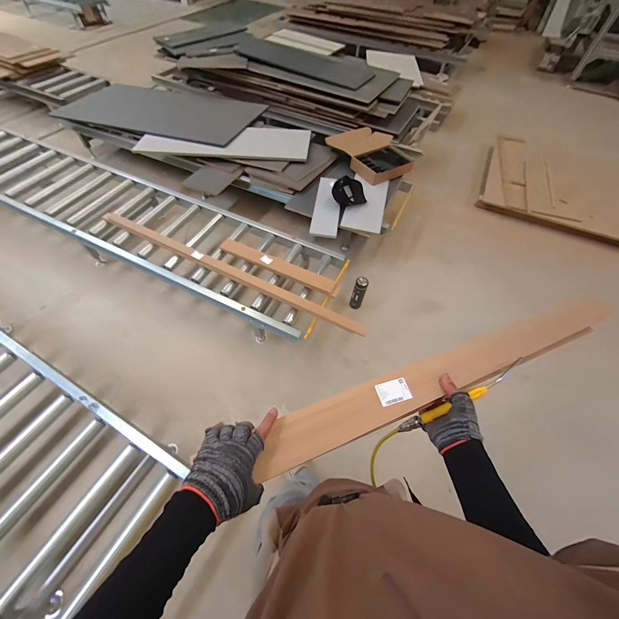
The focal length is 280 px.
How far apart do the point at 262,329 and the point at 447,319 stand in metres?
1.017

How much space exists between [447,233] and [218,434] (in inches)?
69.36

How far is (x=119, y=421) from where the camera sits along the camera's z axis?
1.056 meters

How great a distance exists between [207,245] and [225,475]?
1.640 meters

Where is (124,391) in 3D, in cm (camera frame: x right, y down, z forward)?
(-88.1, 39.0, 134.9)

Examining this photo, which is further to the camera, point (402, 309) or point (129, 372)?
point (402, 309)

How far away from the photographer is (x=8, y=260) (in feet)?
5.384

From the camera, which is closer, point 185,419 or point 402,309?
point 185,419

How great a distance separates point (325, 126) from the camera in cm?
217.3

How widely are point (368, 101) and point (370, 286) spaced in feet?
4.154

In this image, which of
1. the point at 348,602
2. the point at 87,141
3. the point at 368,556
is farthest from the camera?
the point at 87,141

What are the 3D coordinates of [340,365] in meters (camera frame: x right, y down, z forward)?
(0.165, 0.293, 1.484)

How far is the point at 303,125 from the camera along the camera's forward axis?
2.228m

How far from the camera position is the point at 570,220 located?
2.002m

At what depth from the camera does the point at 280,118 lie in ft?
7.421

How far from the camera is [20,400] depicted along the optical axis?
44.94 inches

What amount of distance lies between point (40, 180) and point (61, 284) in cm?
69.7

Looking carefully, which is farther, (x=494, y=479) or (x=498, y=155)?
(x=498, y=155)

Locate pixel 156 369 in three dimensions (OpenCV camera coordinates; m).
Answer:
(-0.779, 0.305, 1.444)

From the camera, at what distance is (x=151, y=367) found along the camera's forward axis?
143.7 cm

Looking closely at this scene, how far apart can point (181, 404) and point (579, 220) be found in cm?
277.9

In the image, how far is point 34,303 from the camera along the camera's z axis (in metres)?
1.552

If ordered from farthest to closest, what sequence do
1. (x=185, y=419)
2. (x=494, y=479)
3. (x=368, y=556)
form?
(x=185, y=419)
(x=494, y=479)
(x=368, y=556)
